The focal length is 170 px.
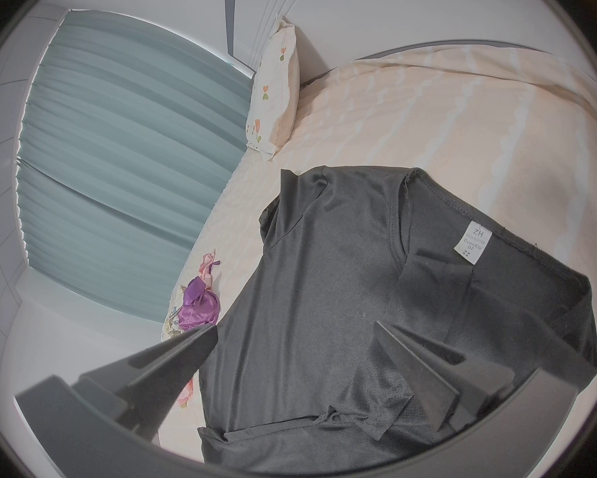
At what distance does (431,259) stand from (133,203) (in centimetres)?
191.4

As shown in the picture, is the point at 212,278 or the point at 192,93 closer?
the point at 212,278

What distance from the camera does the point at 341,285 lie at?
0.586ft

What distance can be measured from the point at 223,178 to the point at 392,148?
1468 millimetres

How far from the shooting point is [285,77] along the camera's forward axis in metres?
0.367

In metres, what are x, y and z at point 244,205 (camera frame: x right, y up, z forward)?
(-0.175, 0.107, 0.543)

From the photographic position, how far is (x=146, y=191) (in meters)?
1.162

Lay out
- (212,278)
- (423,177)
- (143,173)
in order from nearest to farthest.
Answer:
(423,177)
(212,278)
(143,173)

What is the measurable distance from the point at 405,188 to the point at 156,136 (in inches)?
64.73

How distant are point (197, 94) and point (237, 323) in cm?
155.0

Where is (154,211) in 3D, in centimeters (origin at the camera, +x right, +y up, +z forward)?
(-130.2, 25.4, 127.4)

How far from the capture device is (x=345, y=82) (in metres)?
0.352

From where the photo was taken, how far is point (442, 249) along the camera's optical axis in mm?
114

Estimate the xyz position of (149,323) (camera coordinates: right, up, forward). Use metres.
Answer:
(-2.201, -1.267, 1.905)

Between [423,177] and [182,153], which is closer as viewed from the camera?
[423,177]

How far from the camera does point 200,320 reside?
376mm

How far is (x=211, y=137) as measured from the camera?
117.2cm

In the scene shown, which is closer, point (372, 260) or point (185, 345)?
point (185, 345)

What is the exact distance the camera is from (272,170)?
45.9 centimetres

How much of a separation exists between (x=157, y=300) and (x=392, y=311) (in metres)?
2.534

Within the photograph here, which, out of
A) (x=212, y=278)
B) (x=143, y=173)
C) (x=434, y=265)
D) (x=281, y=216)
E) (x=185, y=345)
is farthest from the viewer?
(x=143, y=173)

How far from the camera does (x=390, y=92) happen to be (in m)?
0.225

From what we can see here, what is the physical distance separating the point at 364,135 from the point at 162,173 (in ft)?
5.179
